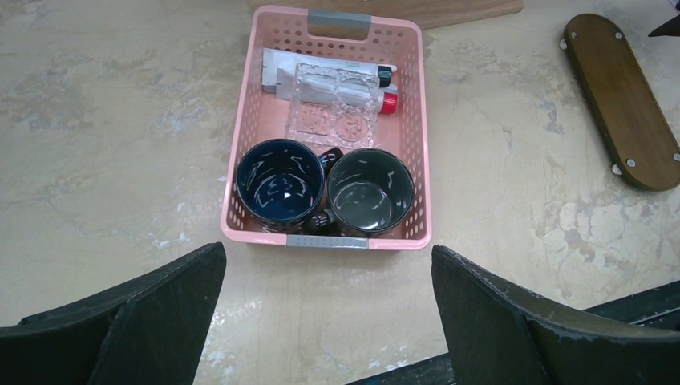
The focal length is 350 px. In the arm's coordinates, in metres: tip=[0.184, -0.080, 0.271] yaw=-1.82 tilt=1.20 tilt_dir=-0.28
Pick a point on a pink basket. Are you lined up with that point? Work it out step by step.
Pink basket: at (393, 43)
Spot straight below the gripper: (317, 297)
Gap right in the picture ≈ 0.090 m
Gap up in the picture ≈ 0.324 m
Picture right, in the arm's axes = (cos(yaw), sin(yaw)) = (cos(-1.82), sin(-1.82)) = (-0.247, -0.969)
Picture up, in the arm's axes = (-sin(yaw), cos(yaw)) = (0.969, -0.247)
Move = gap right · picture right + gap up · picture up = 0.090 · (-0.247, -0.969) + 0.324 · (0.969, -0.247) = (0.292, -0.167) m
Target = tip + move = (0.184, -0.080) + (0.292, -0.167) = (0.476, -0.247) m
Distance to move = √(0.292² + (-0.167)²) = 0.336 m
Lined up (within 0.02 m)? 0.336 ≥ 0.02, so no
